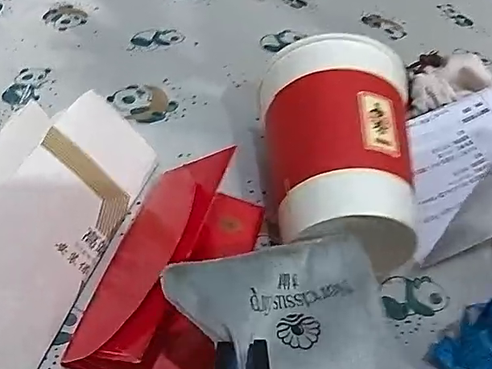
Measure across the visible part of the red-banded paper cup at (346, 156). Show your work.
Actual size ≈ 5.7 cm
Opposite edges: (265, 163), (410, 152)
Size in pixels = sqrt((410 - 265)^2 + (163 - 152)^2) = 145 px
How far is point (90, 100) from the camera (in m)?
0.205
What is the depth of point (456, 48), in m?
0.333
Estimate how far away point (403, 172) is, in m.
0.171
